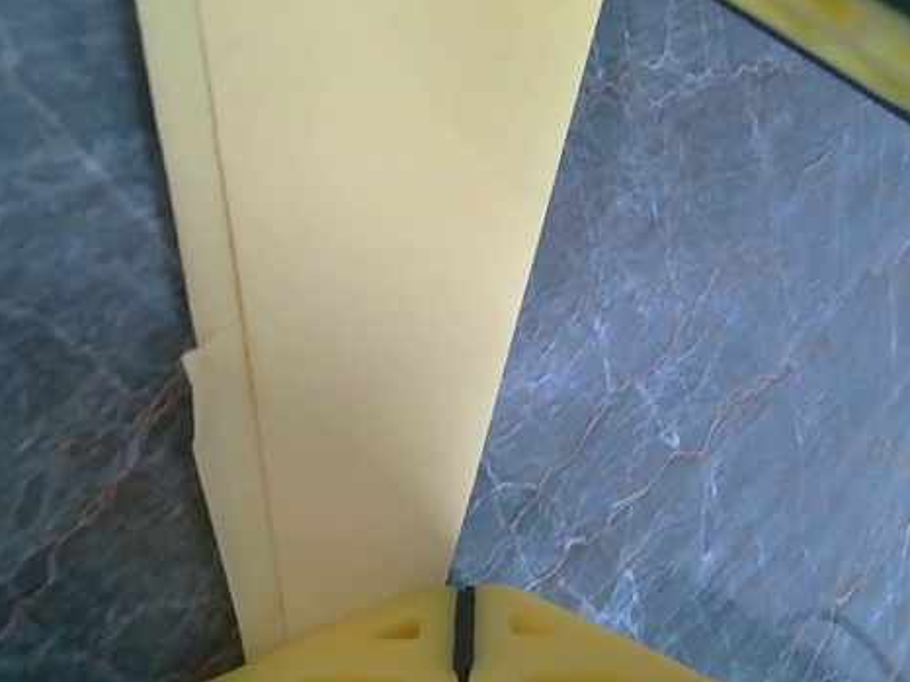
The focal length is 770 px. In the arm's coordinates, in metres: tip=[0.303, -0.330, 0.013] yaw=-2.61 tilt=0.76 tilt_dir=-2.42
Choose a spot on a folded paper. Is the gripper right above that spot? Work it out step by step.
Folded paper: at (383, 223)
Spot straight below the gripper: (446, 617)
Offset right in the image ≈ -0.008 m
Offset up in the image ≈ 0.050 m
Image right, in the arm's axes = (cos(yaw), sin(yaw)) = (cos(-2.61), sin(-2.61)) = (-0.862, -0.507)
Image up, in the arm's axes = (-sin(yaw), cos(yaw)) = (0.507, -0.862)
Move = offset right × image right + offset up × image up = -0.008 × (-0.862, -0.507) + 0.050 × (0.507, -0.862) = (0.032, -0.039) m
Goal = tip + move = (0.303, -0.330) + (0.032, -0.039) = (0.335, -0.369) m
Length of the move = √(0.032² + (-0.039)²) = 0.050 m
Lined up (within 0.02 m)? 0.050 ≥ 0.02, so no
